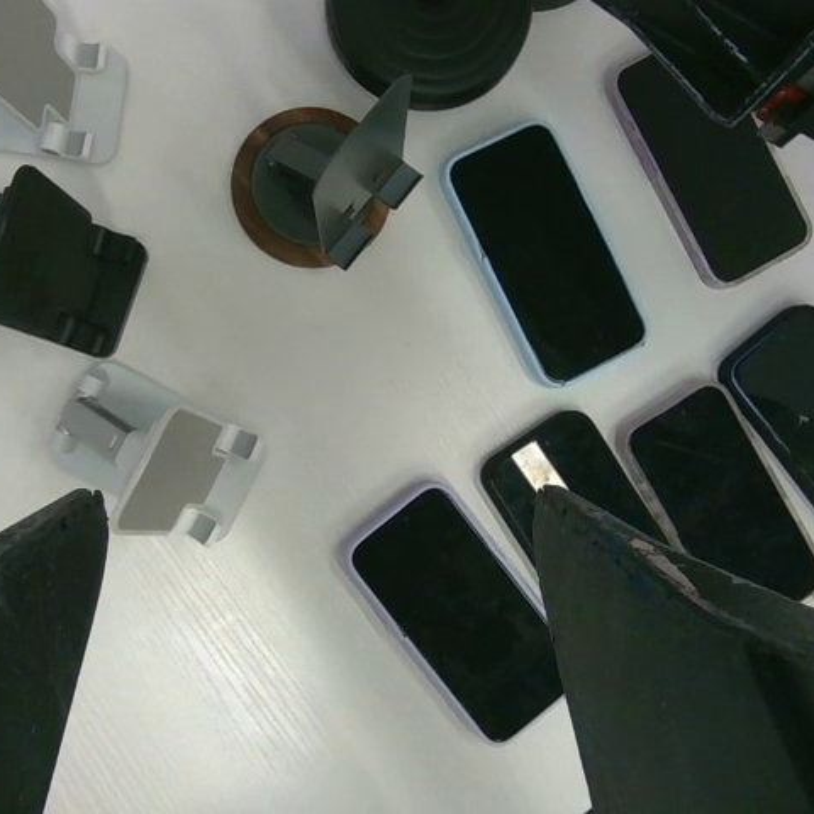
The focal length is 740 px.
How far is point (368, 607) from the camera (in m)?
0.427
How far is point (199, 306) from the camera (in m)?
0.422
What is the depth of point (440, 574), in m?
0.420
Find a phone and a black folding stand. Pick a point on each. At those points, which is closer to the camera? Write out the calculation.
Phone: at (458, 613), depth ≈ 42.0 cm
Black folding stand: at (36, 258), depth ≈ 34.1 cm
Comparison: 34.1 < 42.0
Closer to the camera: black folding stand
